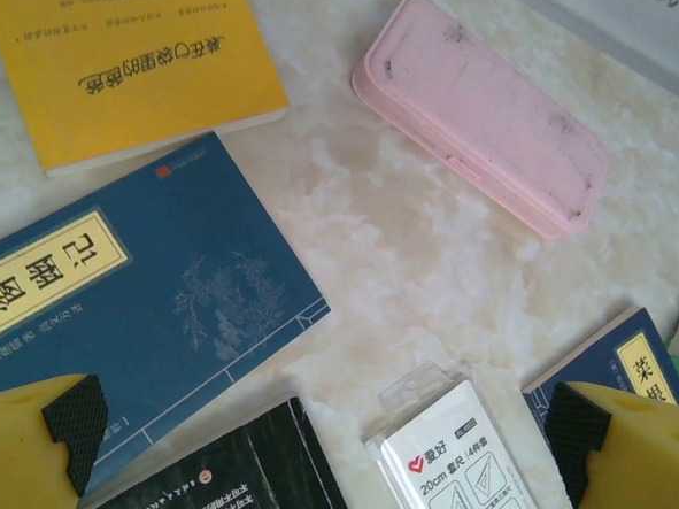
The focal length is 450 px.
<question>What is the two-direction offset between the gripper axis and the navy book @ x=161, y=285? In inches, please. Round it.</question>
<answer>3 in left / 2 in down</answer>
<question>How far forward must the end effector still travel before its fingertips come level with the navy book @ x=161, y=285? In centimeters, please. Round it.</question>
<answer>approx. 13 cm</answer>
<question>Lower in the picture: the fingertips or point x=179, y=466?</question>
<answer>point x=179, y=466</answer>
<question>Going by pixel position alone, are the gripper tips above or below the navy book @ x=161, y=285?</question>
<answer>below</answer>
